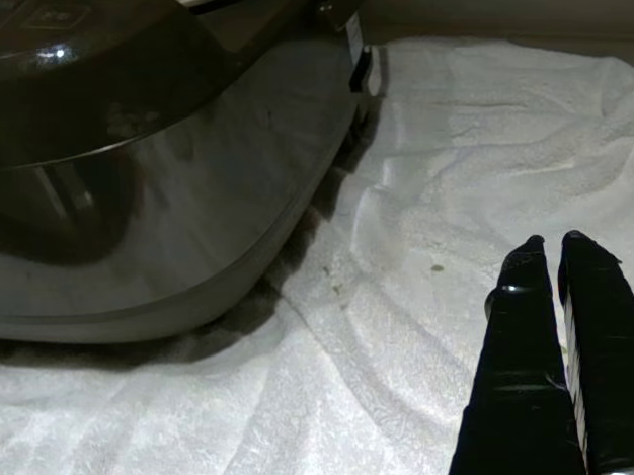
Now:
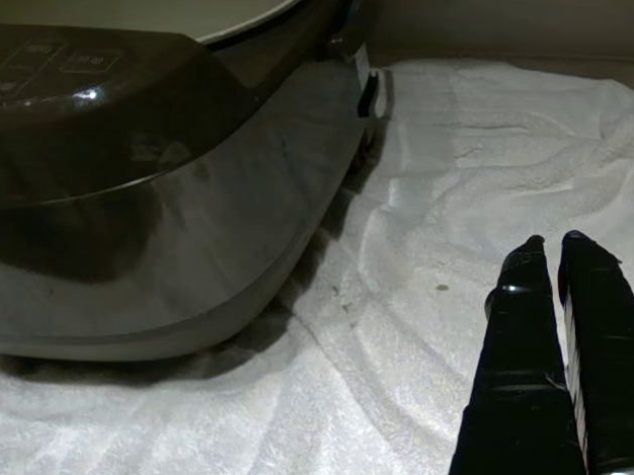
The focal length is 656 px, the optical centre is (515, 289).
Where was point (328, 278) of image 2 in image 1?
[318, 258]
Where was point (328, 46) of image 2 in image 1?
[317, 13]
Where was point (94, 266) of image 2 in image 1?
[66, 239]
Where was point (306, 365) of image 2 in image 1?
[294, 347]
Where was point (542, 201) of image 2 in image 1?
[542, 179]
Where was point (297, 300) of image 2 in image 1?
[285, 281]
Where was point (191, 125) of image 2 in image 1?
[168, 88]
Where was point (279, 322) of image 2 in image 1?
[266, 304]
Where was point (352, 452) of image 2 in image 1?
[342, 438]
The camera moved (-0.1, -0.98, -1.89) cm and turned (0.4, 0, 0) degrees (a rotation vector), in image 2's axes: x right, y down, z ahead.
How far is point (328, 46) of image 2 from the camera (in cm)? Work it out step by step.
Same point in image 1: (317, 13)
Lens distortion: small
Without the rotation = (317, 13) rotated by (-0.4, 0, 0) degrees = (318, 18)
Disparity in y = 18 − 46 = -28 px
Pixels from centre = 18 − 289 = -271 px
Depth = (focal length × move down − pixels from centre × move ahead) / disparity = (656 × (-0.98) − (-271) × (-1.89)) / (-28) = (-642.88 − 512.19) / (-28) = -1155.07 / (-28) = 41.3 cm
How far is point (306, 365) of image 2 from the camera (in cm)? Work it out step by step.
Same point in image 1: (294, 347)
Lens distortion: small
Without the rotation = (294, 347) rotated by (-0.4, 0, 0) degrees = (294, 352)
Disparity in y = 352 − 365 = -13 px
Pixels from centre = 352 − 289 = 63 px
Depth = (focal length × move down − pixels from centre × move ahead) / disparity = (656 × (-0.98) − 63 × (-1.89)) / (-13) = (-642.88 − (-119.07)) / (-13) = -523.81 / (-13) = 40.3 cm
